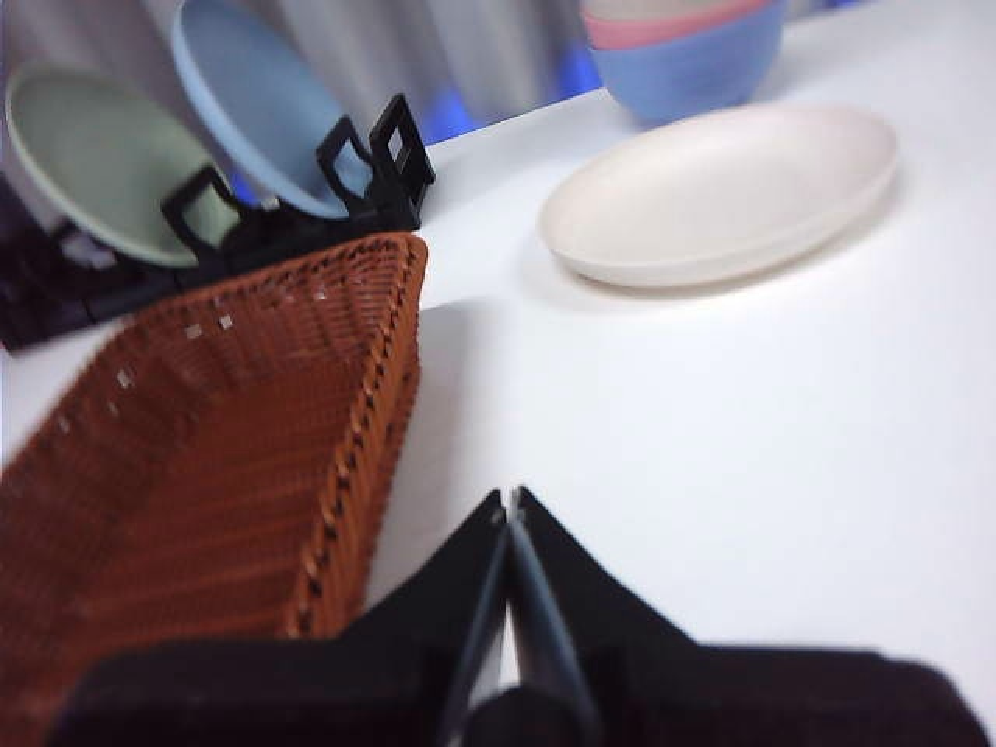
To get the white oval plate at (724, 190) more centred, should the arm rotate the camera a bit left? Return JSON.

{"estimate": "no"}

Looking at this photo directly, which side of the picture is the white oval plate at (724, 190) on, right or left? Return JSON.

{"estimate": "right"}

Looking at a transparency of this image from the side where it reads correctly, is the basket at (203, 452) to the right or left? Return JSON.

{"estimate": "left"}

